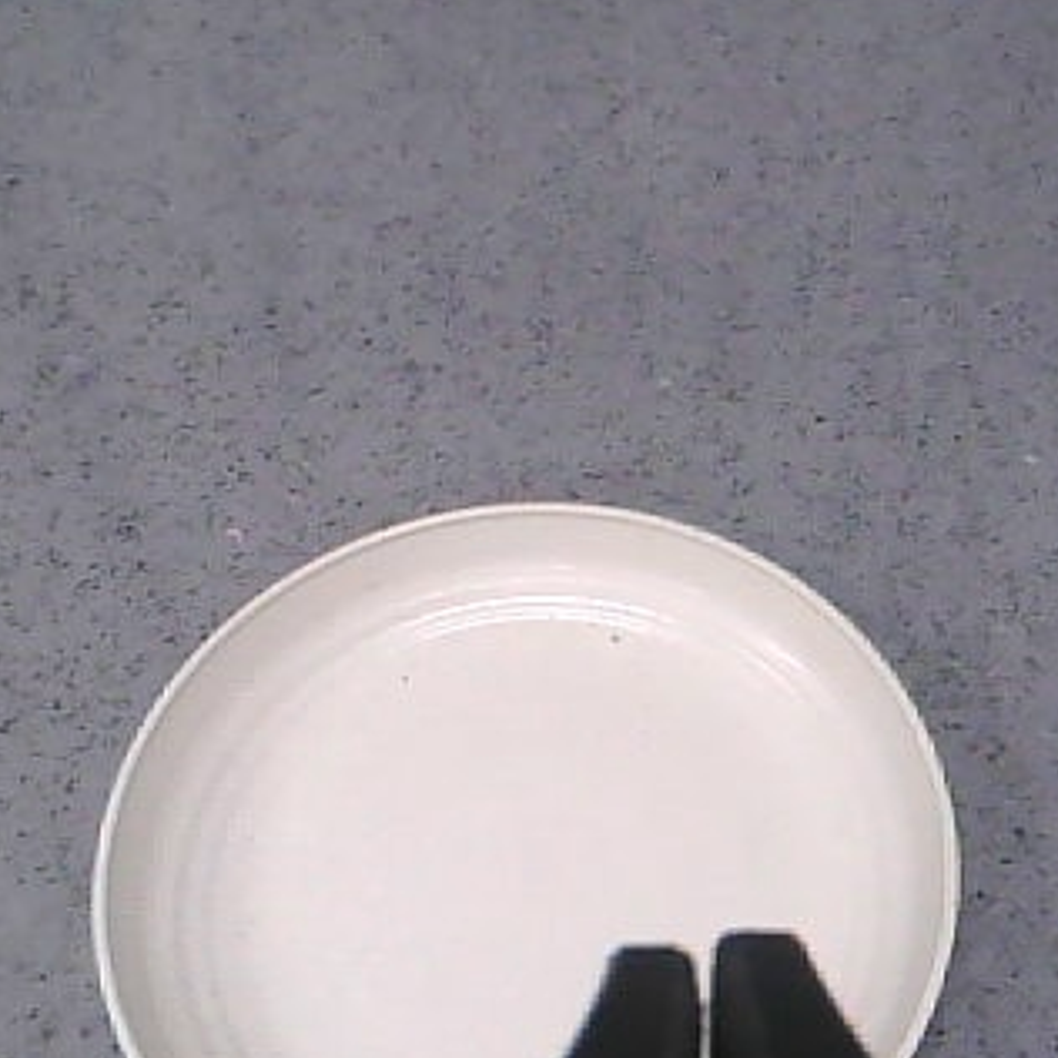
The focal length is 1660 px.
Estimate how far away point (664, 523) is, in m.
0.434
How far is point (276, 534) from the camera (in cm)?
46.0
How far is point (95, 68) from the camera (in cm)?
57.2
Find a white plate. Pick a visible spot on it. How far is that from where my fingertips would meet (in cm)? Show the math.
Where the fingertips would meet: at (691, 1050), depth ≈ 12.0 cm
White plate: at (503, 744), depth ≈ 41.8 cm
Ahead = object depth − fingertip depth = 41.8 − 12.0 = 29.8 cm
Right of the fingertips ≈ -4.6 cm
Down from the fingertips ≈ -0.2 cm
Straight-line distance = √(ahead² + right² + down²) = √(29.8² + (-4.6)² + (-0.2)²) = 30.2 cm
